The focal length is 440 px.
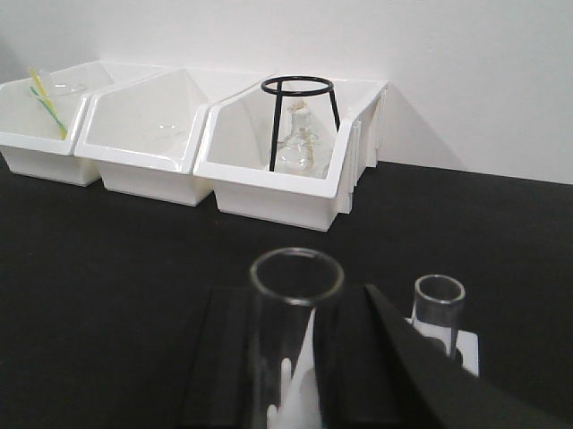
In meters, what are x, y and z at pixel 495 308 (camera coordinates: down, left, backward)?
(0.086, -0.165, -0.352)

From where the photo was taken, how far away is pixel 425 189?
536 mm

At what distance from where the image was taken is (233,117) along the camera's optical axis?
496 millimetres

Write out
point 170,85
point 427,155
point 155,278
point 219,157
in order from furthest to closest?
1. point 170,85
2. point 427,155
3. point 219,157
4. point 155,278

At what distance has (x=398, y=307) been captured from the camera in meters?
0.353

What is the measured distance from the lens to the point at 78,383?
0.955ft

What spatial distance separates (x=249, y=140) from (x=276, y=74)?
13.0cm

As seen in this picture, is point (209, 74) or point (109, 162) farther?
point (209, 74)

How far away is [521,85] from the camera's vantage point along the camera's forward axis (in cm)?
51.8

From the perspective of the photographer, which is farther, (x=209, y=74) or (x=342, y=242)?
(x=209, y=74)

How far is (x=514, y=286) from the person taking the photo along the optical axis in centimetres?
37.6

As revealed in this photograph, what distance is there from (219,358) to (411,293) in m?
0.311

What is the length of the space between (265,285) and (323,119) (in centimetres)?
43.7

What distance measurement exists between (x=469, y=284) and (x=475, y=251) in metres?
0.055

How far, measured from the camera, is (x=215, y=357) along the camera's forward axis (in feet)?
0.274

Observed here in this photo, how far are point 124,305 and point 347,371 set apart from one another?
0.316 meters

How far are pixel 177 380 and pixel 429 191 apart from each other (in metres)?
0.497

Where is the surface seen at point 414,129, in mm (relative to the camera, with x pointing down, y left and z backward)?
(-94, -169, -586)

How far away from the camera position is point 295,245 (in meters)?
0.431

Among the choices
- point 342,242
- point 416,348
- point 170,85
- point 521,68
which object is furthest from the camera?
point 170,85

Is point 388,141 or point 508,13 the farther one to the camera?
point 388,141

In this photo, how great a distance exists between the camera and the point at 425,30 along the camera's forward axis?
1.739 feet

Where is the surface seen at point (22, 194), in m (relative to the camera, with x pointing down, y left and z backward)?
(-0.007, 0.320, -0.542)
